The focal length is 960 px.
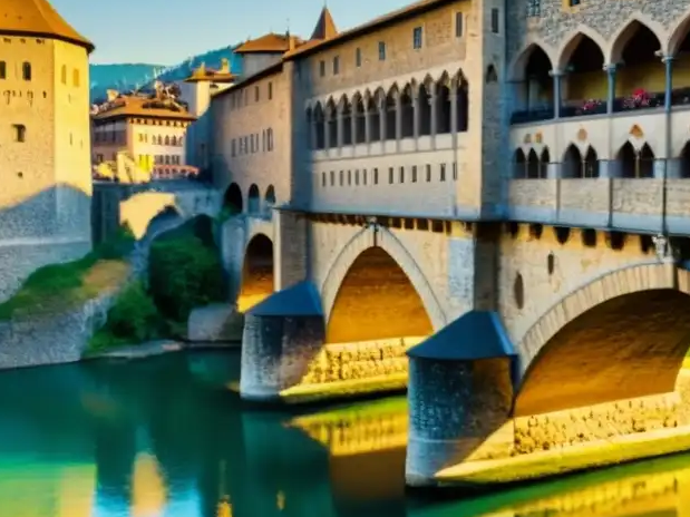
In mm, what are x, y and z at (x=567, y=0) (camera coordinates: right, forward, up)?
(4614, 19585, 5341)

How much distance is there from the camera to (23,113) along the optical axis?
43.5 meters

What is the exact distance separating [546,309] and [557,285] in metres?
0.61

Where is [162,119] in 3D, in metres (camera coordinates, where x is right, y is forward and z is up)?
(-14.09, 73.77, 10.72)

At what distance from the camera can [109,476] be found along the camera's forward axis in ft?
85.1

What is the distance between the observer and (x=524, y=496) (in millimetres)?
22349

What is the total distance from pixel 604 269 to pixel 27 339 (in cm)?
2855

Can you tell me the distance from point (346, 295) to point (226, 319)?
13.2 m

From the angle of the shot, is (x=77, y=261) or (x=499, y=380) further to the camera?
(x=77, y=261)

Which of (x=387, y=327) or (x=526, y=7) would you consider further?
(x=387, y=327)

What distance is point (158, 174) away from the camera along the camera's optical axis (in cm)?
5666

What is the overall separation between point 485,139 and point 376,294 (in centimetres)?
1197

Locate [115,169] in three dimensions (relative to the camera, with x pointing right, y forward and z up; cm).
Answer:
(-1343, 5607, 520)

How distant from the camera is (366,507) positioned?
2297cm

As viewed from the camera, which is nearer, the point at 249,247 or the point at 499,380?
the point at 499,380

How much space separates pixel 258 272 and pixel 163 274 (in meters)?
4.52

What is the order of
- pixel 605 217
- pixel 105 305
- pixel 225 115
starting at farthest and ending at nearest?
pixel 225 115
pixel 105 305
pixel 605 217

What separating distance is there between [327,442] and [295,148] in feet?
40.1

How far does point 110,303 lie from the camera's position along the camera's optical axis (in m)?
43.3

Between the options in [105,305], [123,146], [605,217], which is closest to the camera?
[605,217]

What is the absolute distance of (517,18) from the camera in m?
21.6

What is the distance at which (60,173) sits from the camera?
45059 millimetres

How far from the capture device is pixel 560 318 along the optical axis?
1980 cm
